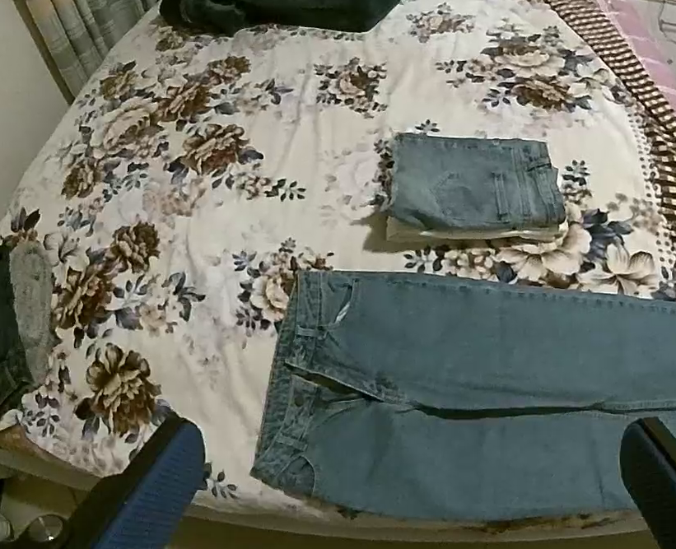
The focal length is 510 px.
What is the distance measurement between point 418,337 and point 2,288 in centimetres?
85.9

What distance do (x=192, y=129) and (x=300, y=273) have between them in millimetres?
517

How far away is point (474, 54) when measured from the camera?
3.889 ft

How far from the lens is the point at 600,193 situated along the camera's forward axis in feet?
2.88

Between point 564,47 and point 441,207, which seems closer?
point 441,207

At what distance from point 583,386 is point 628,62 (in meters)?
0.92

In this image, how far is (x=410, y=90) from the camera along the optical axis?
1130mm

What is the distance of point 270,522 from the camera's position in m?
0.78

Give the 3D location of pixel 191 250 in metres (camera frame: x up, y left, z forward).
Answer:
(0.046, 0.287, 0.961)

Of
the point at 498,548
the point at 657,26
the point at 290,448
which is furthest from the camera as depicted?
the point at 657,26

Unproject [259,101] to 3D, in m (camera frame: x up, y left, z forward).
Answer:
(0.415, 0.198, 1.173)

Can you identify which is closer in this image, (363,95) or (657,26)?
(363,95)

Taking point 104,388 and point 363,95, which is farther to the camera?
point 363,95

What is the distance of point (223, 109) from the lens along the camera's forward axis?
1175 millimetres

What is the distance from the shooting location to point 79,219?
3.454 ft

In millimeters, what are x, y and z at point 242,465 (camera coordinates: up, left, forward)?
(-298, 157, 752)

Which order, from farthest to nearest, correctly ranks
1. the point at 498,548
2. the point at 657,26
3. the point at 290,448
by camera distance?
the point at 657,26
the point at 498,548
the point at 290,448

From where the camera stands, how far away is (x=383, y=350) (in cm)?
80.4

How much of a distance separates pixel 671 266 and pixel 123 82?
4.798ft

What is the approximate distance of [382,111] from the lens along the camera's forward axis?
1099mm

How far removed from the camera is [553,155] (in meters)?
0.95

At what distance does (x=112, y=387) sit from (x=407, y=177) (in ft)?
2.12

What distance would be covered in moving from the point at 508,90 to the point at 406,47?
0.32 metres
